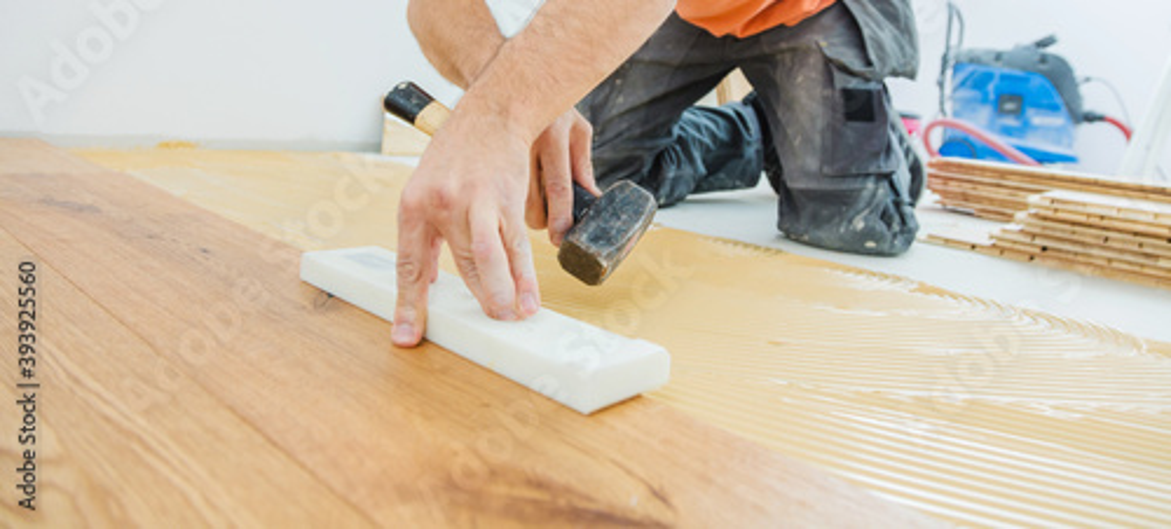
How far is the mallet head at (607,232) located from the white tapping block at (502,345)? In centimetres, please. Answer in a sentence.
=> It comes to 15.4cm.
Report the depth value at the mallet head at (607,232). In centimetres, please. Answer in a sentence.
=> The camera is 61.1cm from the mallet head at (607,232).
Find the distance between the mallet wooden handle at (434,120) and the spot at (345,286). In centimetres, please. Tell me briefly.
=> Around 14.1cm, point to point.
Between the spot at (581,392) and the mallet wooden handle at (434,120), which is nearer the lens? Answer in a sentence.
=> The nearer one is the spot at (581,392).
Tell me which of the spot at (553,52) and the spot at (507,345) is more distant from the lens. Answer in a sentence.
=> The spot at (553,52) is the more distant one.
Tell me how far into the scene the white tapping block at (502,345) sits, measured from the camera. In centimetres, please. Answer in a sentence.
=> It's 49.0cm away.
